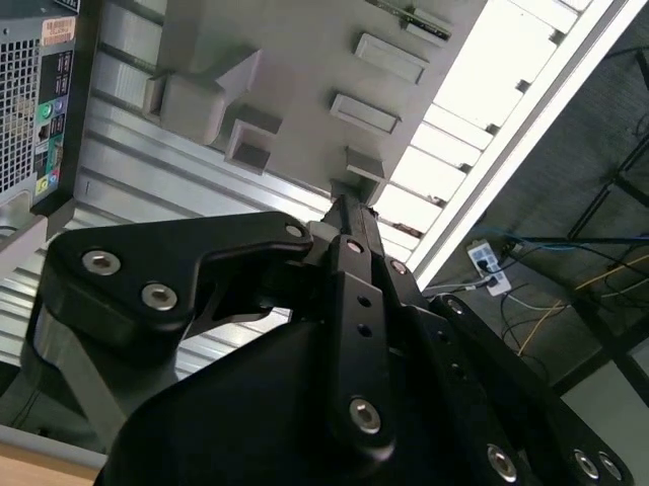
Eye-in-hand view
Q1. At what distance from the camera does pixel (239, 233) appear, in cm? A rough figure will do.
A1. 10 cm

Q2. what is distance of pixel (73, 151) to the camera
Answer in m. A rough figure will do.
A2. 0.35 m

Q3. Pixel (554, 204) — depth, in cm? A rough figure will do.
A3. 128 cm

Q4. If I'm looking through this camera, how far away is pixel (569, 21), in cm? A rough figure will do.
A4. 30 cm

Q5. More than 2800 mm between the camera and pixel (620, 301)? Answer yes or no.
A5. No

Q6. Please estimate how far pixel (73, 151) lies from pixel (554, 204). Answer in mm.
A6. 1338 mm

